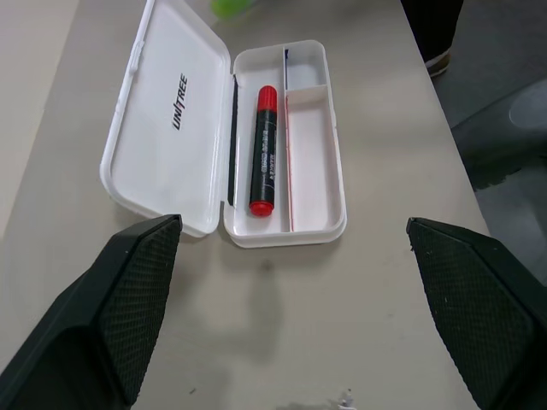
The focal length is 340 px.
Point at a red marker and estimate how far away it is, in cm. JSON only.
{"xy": [264, 149], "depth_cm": 26.4}
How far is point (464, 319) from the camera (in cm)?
7.4
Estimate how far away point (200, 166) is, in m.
0.250
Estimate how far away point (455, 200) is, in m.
0.231
